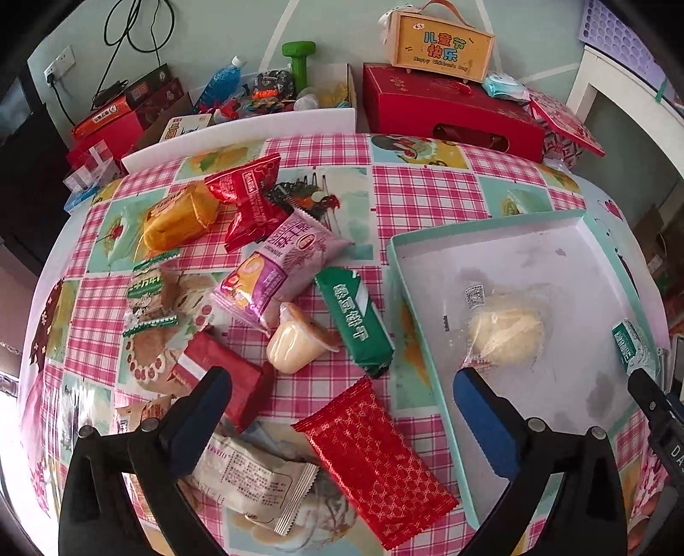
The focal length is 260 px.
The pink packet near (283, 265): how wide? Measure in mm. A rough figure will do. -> I'd say 47 millimetres.
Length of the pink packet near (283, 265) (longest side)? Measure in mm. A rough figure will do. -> Maybe 99 millimetres.
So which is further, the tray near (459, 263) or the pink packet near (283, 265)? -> I'd go with the tray.
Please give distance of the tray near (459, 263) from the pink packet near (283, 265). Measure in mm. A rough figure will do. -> I'd say 152 millimetres.
